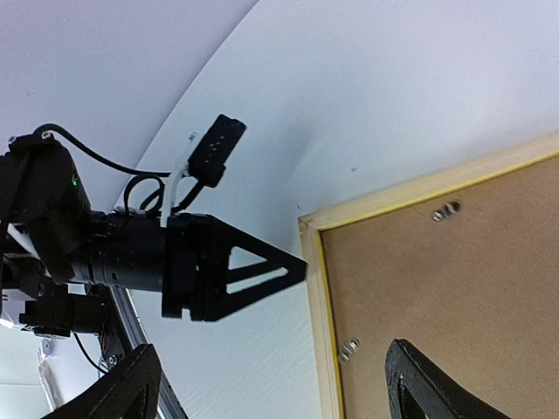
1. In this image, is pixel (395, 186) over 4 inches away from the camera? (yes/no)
yes
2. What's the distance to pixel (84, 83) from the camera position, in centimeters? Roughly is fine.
37
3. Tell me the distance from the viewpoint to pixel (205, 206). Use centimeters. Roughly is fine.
36
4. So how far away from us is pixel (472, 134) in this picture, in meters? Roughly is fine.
0.20
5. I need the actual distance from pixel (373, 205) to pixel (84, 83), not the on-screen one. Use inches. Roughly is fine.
17
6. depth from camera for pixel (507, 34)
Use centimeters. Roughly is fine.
19
